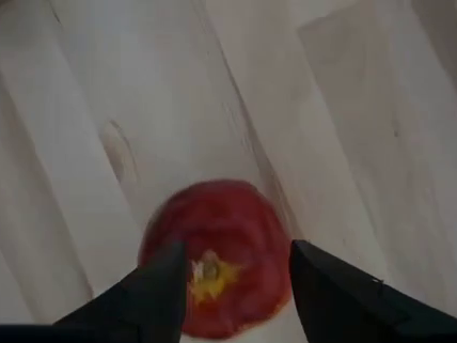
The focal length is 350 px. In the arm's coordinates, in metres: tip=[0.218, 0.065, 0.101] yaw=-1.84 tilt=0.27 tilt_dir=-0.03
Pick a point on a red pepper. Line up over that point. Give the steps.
Red pepper: pixel (219, 217)
Where the gripper would land: (241, 231)
Error right in the image ≈ -0.009 m
Error up in the image ≈ 0.006 m
Image right, in the arm's axes = (cos(yaw), sin(yaw)) = (cos(-1.84), sin(-1.84)) = (-0.266, -0.964)
Image up, in the arm's axes = (-sin(yaw), cos(yaw)) = (0.964, -0.266)
Move = error right · image right + error up · image up = -0.009 · (-0.266, -0.964) + 0.006 · (0.964, -0.266) = (0.008, 0.007) m
Goal = tip + move = (0.218, 0.065) + (0.008, 0.007) = (0.226, 0.072) m
Distance to move = √(0.008² + 0.007²) = 0.011 m
Already lined up (within 0.02 m)? 0.011 < 0.02, so yes
